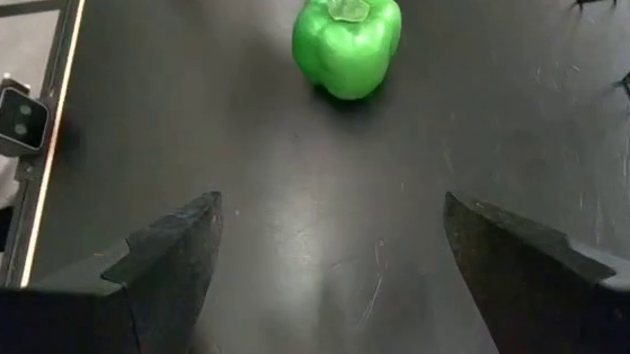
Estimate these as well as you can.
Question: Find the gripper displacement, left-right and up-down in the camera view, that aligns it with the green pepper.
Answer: The offset is 0.5 inches to the right and 1.8 inches up.

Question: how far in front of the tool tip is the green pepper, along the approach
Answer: 6.0 inches more.

